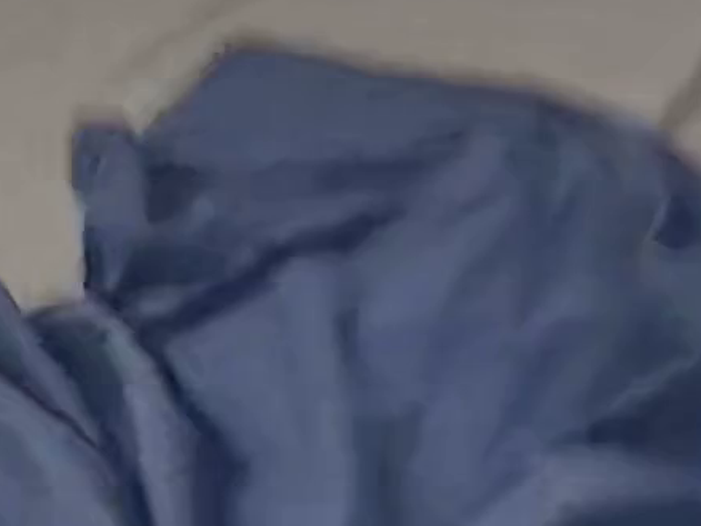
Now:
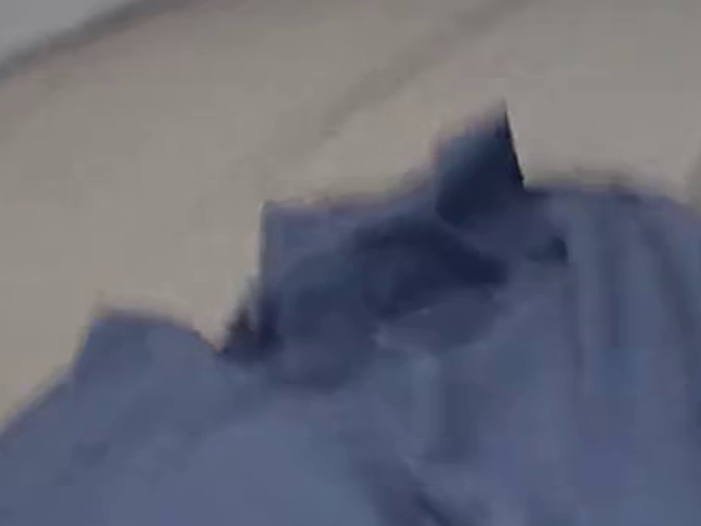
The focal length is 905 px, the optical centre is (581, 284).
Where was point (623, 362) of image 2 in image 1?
[583, 319]
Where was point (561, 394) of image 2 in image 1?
[507, 351]
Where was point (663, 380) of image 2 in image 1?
[628, 348]
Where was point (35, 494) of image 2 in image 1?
out of view
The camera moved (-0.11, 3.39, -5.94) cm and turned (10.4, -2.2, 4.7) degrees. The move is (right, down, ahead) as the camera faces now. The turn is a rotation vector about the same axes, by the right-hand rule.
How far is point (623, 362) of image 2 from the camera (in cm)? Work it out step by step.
Match in image 1: (583, 319)
Lens distortion: small
Without the rotation = (583, 319) rotated by (-10.4, 2.2, -4.7) degrees = (628, 485)
Disparity in y = 485 - 362 = 123 px
Pixels from centre = 485 - 284 = 201 px
Depth = (focal length * move down - pixels from centre * move ahead) / disparity = (905 * 3.39 - 201 * (-5.94)) / 123 = (3067.95 - (-1193.94)) / 123 = 4261.89 / 123 = 34.6 cm
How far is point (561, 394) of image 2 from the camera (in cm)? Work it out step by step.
Match in image 1: (507, 351)
Lens distortion: small
Without the rotation = (507, 351) rotated by (-10.4, 2.2, -4.7) degrees = (553, 524)
Disparity in y = 524 - 394 = 130 px
Pixels from centre = 524 - 284 = 240 px
Depth = (focal length * move down - pixels from centre * move ahead) / disparity = (905 * 3.39 - 240 * (-5.94)) / 130 = (3067.95 - (-1425.6)) / 130 = 4493.55 / 130 = 34.6 cm
